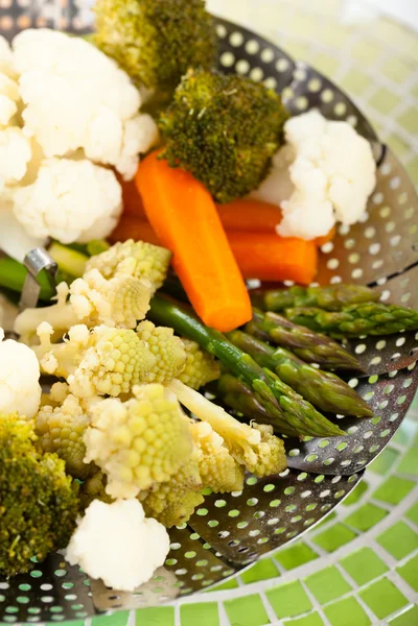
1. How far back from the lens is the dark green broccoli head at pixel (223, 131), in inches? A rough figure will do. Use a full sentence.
The dark green broccoli head at pixel (223, 131) has a depth from the camera of 15 in.
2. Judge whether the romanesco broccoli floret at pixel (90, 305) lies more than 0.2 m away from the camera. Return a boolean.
True
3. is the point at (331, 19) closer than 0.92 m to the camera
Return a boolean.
True
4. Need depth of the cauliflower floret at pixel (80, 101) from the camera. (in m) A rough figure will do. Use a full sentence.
The cauliflower floret at pixel (80, 101) sits 0.37 m from the camera.
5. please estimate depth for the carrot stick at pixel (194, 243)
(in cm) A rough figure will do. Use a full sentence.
From where the picture was taken, the carrot stick at pixel (194, 243) is about 38 cm away.
